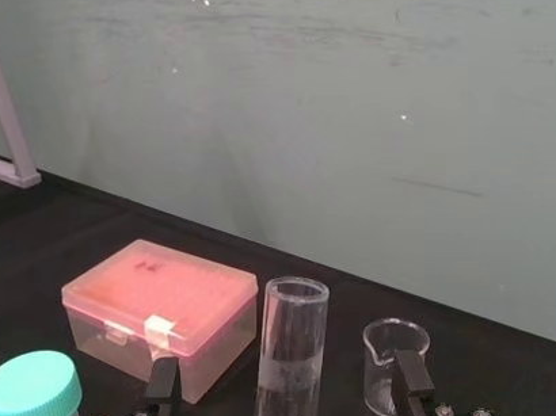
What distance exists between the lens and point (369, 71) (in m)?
0.696

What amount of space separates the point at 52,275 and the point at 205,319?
21.6 cm

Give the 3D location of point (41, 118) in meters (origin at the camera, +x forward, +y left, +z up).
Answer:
(1.183, 0.539, 0.204)

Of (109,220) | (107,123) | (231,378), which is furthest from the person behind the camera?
(107,123)

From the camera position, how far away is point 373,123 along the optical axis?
724mm

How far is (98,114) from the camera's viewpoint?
1060mm

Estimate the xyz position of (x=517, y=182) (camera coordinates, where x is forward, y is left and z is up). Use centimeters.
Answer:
(64.9, -28.6, 3.1)

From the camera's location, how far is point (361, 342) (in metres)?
0.405

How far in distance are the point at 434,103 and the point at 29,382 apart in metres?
0.580

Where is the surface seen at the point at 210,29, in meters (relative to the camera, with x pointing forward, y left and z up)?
(0.813, 0.105, 0.278)

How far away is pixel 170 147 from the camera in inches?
38.59

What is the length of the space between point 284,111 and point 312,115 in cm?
4.9

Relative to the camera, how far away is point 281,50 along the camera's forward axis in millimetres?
760

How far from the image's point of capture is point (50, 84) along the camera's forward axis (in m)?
1.112

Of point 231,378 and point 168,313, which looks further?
point 231,378

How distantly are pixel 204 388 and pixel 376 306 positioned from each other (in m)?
0.158

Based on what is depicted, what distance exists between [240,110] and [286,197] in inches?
6.22

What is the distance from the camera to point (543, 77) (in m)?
0.586

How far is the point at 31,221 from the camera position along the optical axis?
0.584m

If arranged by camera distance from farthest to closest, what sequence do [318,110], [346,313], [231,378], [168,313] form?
[318,110], [346,313], [231,378], [168,313]

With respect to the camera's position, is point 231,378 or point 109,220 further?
point 109,220

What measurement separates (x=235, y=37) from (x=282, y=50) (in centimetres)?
8.6

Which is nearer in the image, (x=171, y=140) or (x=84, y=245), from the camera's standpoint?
(x=84, y=245)
